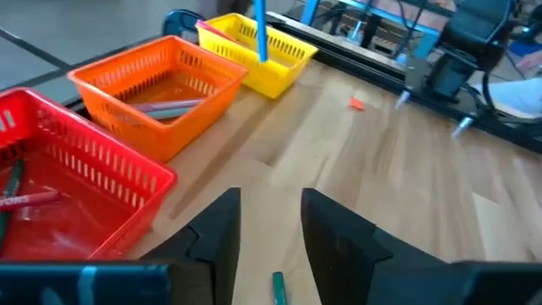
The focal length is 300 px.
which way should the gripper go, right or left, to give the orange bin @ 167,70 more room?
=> Right
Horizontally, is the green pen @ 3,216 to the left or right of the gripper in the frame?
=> Left
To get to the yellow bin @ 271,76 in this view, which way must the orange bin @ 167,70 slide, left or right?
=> Right
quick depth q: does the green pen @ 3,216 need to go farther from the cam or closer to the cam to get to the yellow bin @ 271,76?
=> Farther
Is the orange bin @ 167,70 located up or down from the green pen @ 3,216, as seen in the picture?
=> Up
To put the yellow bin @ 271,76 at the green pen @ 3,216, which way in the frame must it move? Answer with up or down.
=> Down
